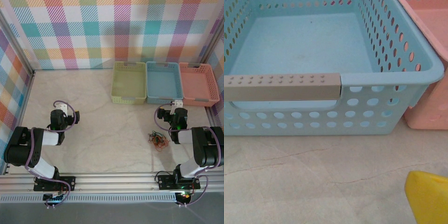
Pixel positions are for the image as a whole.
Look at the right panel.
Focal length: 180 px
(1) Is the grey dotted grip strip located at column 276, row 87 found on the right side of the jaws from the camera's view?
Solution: no
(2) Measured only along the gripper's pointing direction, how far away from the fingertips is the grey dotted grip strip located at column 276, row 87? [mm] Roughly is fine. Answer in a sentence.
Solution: In the gripper's forward direction, the gap from the tips to the grey dotted grip strip located at column 276, row 87 measures 37 millimeters.
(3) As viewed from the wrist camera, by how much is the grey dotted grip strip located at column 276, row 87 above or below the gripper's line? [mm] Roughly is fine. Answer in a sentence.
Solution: For the arm to point straight at the grey dotted grip strip located at column 276, row 87, its up/down shift in the gripper's own frame is 38 millimeters up.
